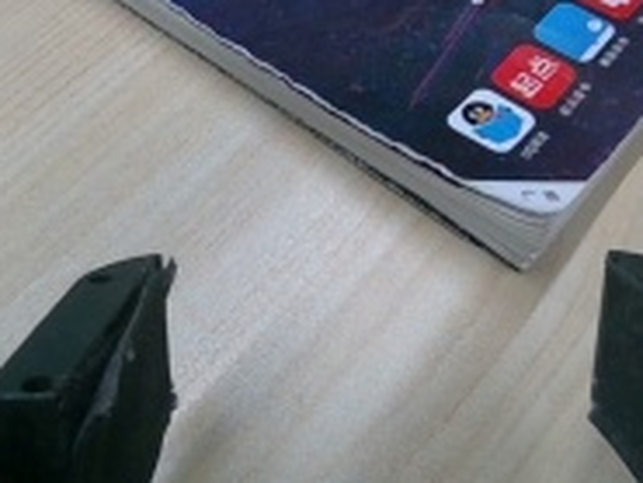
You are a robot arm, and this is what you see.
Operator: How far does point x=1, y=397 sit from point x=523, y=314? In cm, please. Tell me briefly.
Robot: A straight line from point x=523, y=314 to point x=1, y=397 would be 9 cm long.
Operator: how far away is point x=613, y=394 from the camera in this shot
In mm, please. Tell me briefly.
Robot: Relative to the camera, point x=613, y=394 sits at a depth of 94 mm.
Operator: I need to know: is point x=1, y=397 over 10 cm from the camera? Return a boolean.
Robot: false
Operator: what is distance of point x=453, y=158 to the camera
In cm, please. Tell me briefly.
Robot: The range from the camera to point x=453, y=158 is 13 cm.
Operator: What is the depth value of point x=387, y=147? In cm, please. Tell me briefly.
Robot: Measured from the camera, point x=387, y=147 is 13 cm away.
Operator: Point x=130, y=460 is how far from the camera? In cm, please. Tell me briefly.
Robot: The depth of point x=130, y=460 is 8 cm.
